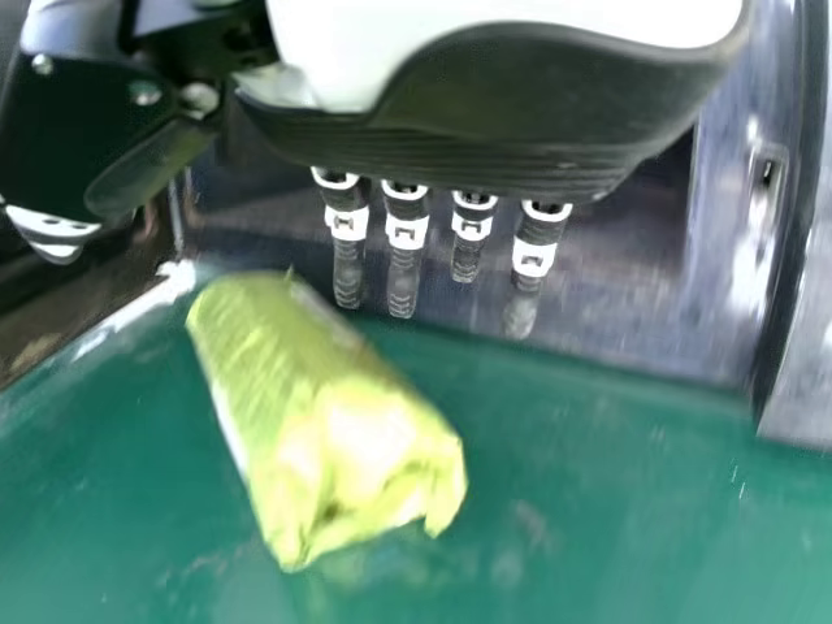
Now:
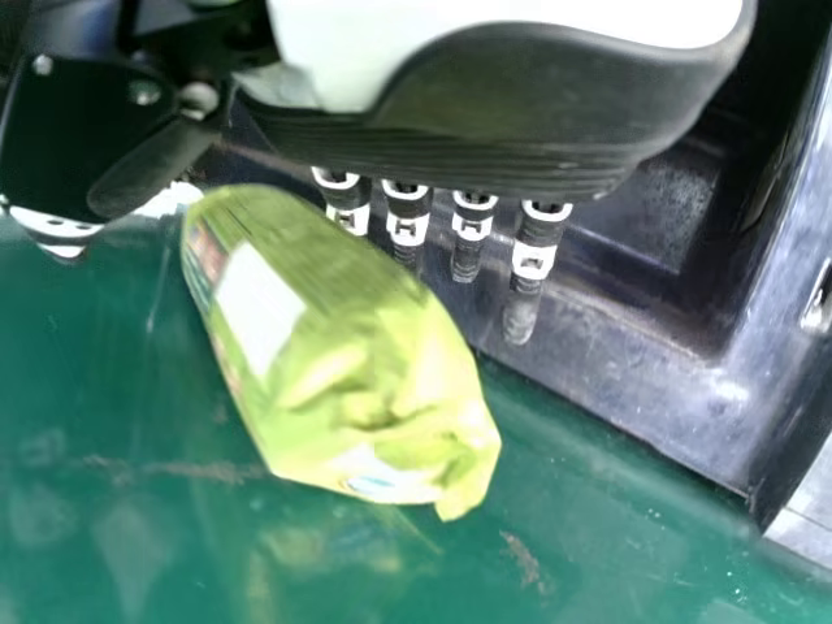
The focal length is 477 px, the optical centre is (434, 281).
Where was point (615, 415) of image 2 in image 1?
[603, 354]
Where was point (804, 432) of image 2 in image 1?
[774, 326]
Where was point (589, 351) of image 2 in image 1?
[563, 307]
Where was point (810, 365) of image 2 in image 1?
[766, 261]
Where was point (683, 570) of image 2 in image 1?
[687, 484]
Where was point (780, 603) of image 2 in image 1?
[792, 489]
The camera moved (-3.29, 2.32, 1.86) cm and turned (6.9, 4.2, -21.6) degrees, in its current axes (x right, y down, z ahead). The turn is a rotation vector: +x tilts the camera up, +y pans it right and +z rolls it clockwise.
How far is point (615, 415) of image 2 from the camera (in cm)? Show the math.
In image 1: (603, 354)
Lens distortion: too large to triangulate
Estimated depth ≈ 17.6 cm
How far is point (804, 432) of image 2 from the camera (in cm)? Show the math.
In image 1: (774, 326)
Lens distortion: too large to triangulate
Estimated depth ≈ 12.6 cm
